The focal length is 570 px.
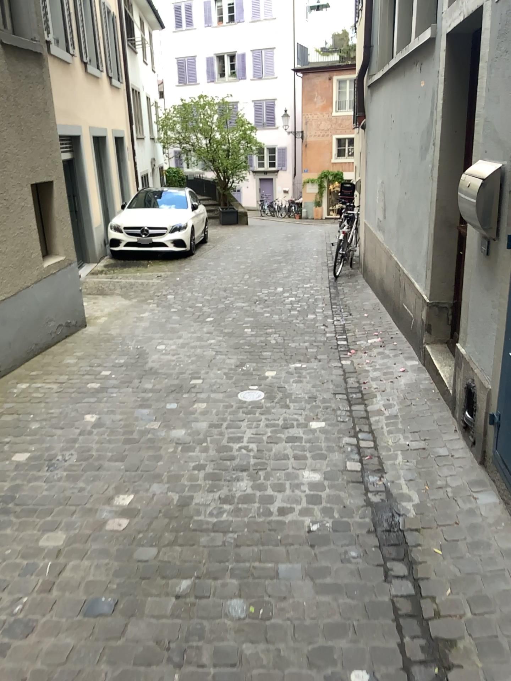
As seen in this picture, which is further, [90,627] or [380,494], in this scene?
[380,494]

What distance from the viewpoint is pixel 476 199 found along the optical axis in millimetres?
2635

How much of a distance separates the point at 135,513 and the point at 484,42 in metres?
2.76

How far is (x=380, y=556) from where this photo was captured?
232 cm

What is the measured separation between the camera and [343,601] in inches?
82.2

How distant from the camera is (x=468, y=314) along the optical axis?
10.3 ft

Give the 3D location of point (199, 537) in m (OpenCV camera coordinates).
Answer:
(-0.24, 0.89, 2.48)

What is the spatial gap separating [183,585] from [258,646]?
0.42 meters

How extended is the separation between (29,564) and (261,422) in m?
1.63

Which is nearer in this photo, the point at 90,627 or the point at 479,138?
the point at 90,627

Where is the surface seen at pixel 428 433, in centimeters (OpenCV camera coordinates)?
(100, 58, 328)

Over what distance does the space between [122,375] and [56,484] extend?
159 cm

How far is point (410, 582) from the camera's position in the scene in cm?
216

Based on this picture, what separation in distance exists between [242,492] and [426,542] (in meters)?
0.90

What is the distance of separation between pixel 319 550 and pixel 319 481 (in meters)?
0.56

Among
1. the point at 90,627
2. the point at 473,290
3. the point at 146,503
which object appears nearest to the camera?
the point at 90,627

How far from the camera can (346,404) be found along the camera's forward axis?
3.83 metres

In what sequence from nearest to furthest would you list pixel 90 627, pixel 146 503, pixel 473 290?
pixel 90 627 < pixel 146 503 < pixel 473 290

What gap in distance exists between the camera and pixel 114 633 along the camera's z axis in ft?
6.46

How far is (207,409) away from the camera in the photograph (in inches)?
149

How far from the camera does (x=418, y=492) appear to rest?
2.73 metres

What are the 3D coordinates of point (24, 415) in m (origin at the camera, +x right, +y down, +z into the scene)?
(-1.52, 0.54, 3.75)
